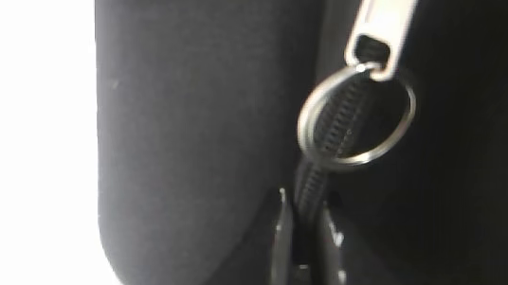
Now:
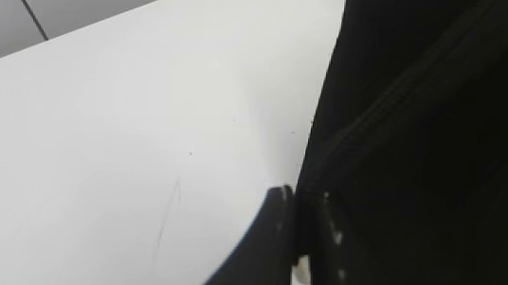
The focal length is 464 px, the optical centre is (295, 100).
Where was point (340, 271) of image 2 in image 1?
on the gripper
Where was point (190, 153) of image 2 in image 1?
out of view
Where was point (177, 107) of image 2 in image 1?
out of view
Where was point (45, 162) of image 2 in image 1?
out of view
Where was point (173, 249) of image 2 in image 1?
out of view
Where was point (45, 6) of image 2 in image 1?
out of view
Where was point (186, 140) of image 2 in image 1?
out of view
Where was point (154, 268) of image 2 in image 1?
out of view
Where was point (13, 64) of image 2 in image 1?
out of view
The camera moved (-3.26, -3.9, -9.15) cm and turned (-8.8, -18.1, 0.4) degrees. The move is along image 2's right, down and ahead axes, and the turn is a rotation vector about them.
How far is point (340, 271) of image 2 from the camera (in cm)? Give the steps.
In image 1: it moves with the camera, so can't triangulate
Depth ≈ 8.0 cm
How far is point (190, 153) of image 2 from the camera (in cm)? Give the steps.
In image 1: out of view, so can't triangulate
Depth ≈ 31.6 cm
